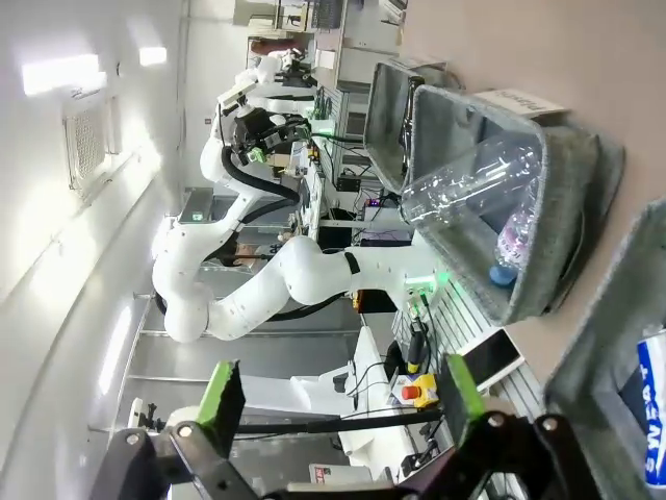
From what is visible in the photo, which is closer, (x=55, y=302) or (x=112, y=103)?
(x=55, y=302)

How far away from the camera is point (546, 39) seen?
1.176 ft

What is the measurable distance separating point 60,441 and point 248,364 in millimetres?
1867

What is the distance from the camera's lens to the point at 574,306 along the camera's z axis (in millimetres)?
354

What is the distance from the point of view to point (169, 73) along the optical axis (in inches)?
159.54

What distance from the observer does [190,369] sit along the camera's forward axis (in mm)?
3133

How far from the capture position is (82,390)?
2301mm

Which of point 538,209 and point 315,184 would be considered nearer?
point 538,209

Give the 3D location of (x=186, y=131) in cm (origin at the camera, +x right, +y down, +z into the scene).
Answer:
(-216.6, -185.8, 506.1)

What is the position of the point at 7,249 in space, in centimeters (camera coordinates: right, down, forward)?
(-181.6, -4.4, 152.7)

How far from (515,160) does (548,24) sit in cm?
19.2

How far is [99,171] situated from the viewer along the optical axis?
268.7 cm

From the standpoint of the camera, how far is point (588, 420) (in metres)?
0.277

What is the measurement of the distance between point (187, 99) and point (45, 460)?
478.9 centimetres

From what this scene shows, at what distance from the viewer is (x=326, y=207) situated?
2.468 meters

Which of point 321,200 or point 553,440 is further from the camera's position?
point 321,200

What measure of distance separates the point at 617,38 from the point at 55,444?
3033mm

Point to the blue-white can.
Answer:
(654, 407)
